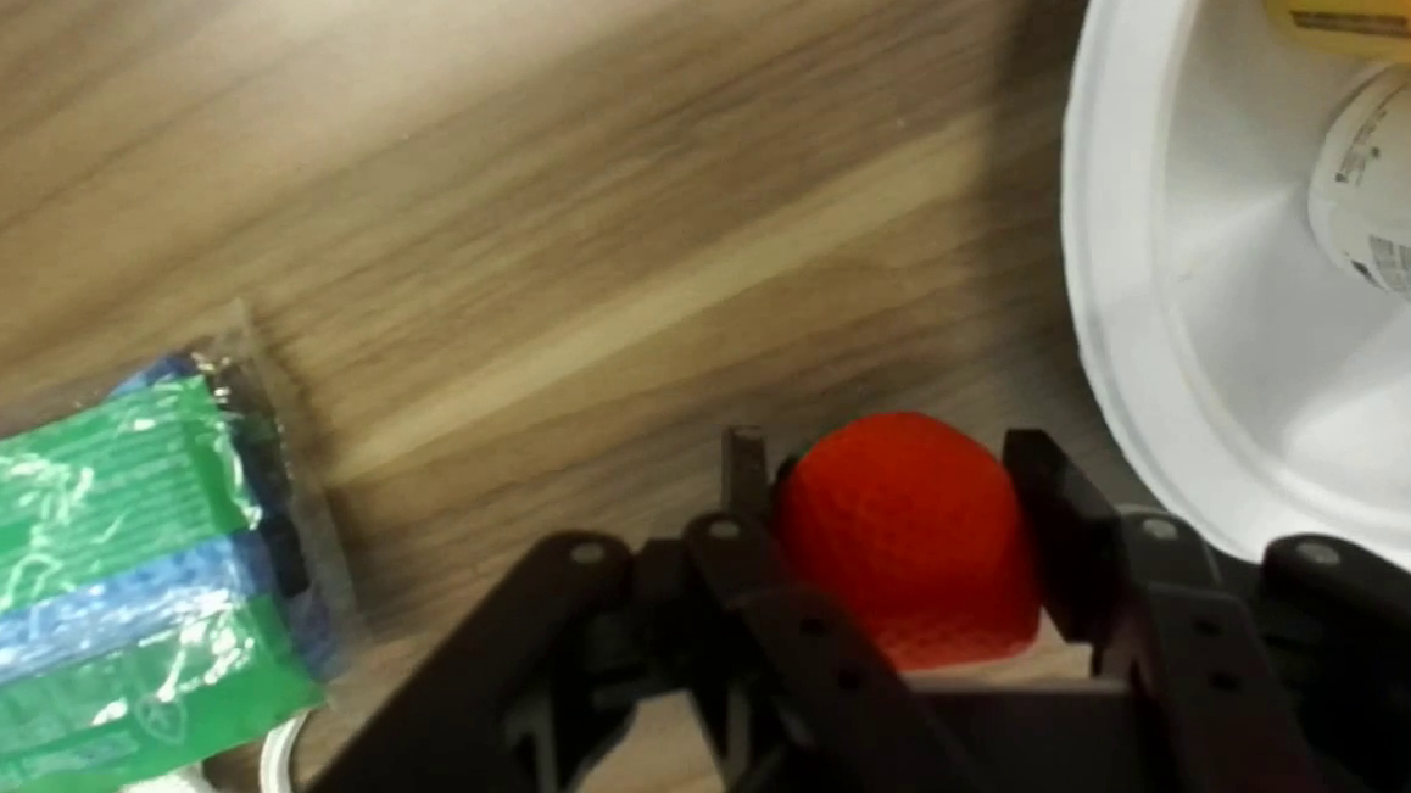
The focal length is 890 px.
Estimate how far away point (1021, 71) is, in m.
0.165
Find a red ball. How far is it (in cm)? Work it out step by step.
Position in the image: (902, 534)
Endpoints: (819, 442), (1030, 642)
Size in the image = sqrt((1030 - 819)^2 + (642 - 442)^2) = 291 px
Physical size: about 4.5 cm
Distance = focal length * physical size / size in the image = 890 * 4.5 / 291 = 13.8 cm
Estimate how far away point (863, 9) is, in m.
0.160
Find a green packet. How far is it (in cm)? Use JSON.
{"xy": [90, 729], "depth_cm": 16.5}
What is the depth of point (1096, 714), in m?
0.092
